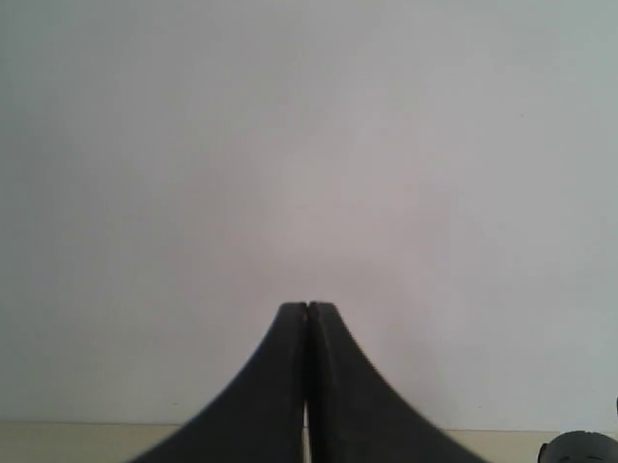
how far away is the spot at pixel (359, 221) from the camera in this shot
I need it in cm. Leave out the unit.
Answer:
69.2
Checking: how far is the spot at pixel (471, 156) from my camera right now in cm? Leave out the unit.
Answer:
69.5
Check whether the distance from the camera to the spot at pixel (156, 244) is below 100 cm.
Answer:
Yes
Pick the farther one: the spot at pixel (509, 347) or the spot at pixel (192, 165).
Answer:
spot at pixel (509, 347)
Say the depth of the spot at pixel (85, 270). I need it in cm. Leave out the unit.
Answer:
64.8
